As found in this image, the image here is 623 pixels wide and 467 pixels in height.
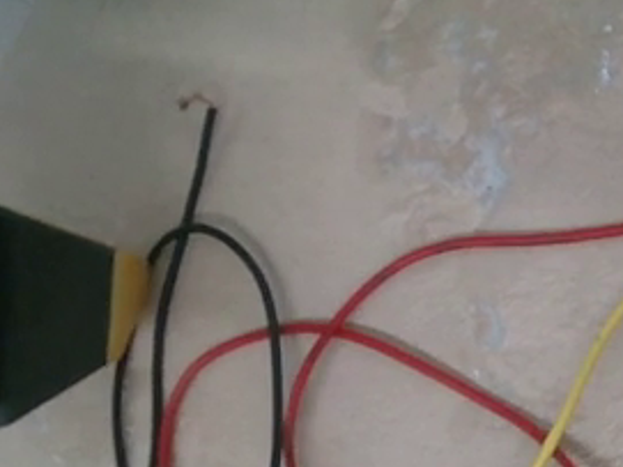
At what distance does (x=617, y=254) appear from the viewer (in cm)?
23.3

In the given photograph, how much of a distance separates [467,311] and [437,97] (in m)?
0.065

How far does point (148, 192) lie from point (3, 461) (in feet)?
0.362

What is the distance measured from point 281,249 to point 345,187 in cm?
2.9

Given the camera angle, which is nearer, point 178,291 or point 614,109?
point 614,109

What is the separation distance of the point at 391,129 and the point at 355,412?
85mm

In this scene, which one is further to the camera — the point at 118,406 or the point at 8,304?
the point at 118,406

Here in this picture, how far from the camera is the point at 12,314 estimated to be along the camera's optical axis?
0.817 feet

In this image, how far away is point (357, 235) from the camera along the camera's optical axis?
0.276 metres

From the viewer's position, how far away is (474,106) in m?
0.262

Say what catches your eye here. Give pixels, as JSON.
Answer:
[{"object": "yellow cable", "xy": [557, 431]}]

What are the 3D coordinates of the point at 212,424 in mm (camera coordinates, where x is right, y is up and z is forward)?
(-30, -61, 292)

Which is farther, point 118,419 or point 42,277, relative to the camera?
point 118,419

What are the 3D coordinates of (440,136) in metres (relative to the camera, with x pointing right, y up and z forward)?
(0.039, 0.028, 0.267)

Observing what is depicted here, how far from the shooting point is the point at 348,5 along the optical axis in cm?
29.2

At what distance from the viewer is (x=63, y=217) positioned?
0.342 m

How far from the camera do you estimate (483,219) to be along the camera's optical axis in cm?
25.5

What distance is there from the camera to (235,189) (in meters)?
0.303
